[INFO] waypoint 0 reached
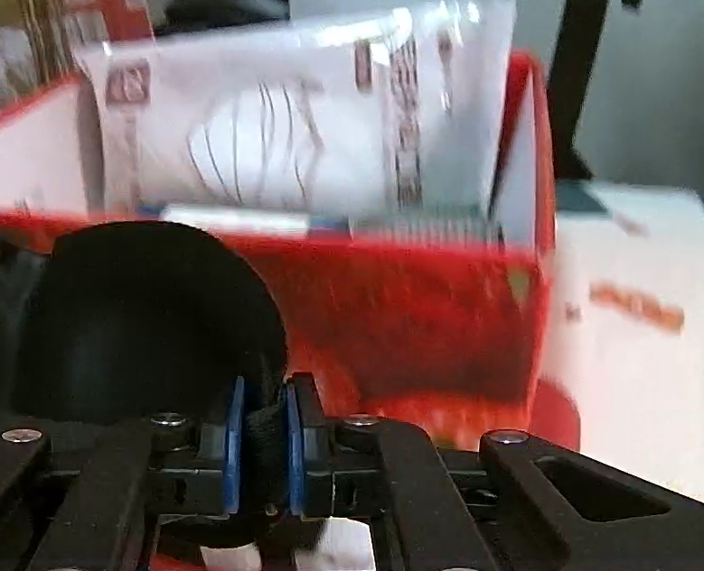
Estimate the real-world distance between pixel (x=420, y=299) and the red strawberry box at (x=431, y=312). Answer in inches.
0.2
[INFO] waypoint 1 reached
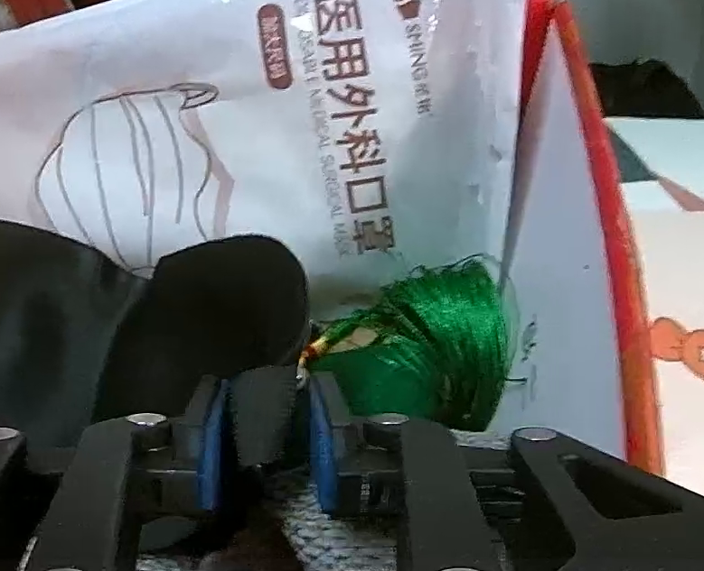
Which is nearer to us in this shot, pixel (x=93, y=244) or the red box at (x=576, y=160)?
red box at (x=576, y=160)
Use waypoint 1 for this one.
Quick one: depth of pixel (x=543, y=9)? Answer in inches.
8.3
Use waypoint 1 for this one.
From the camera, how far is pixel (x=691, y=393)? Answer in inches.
9.5
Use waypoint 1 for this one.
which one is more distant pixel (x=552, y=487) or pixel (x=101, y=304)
pixel (x=101, y=304)
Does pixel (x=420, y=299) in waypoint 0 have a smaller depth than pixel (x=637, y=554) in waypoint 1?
No.
